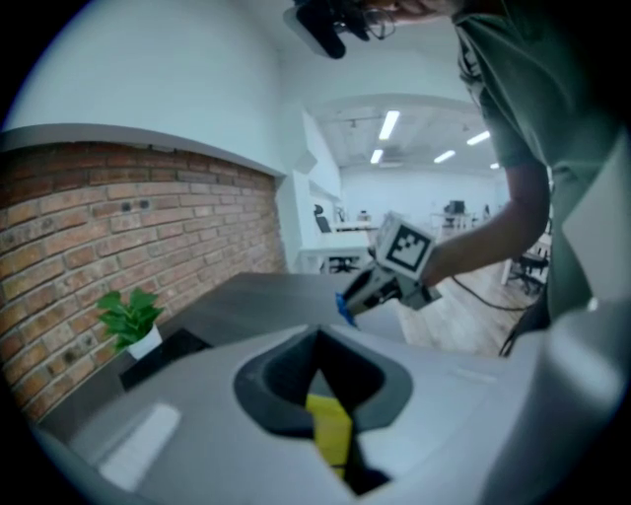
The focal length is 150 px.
[request] Between the point at (278,123) and the point at (439,183), what's closest to the camera?
[reply] the point at (278,123)
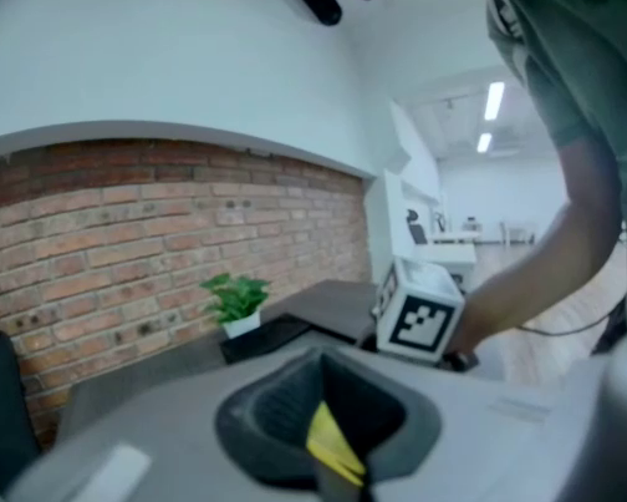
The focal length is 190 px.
[request] Between the point at (358,397) and the box at (417,314), what's closest to the camera?
[reply] the point at (358,397)
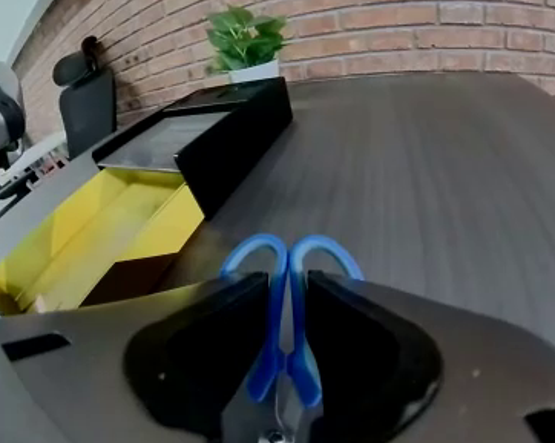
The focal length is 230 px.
[request] Between the point at (307,126) and the point at (301,154), what's closest to the camera?
[reply] the point at (301,154)
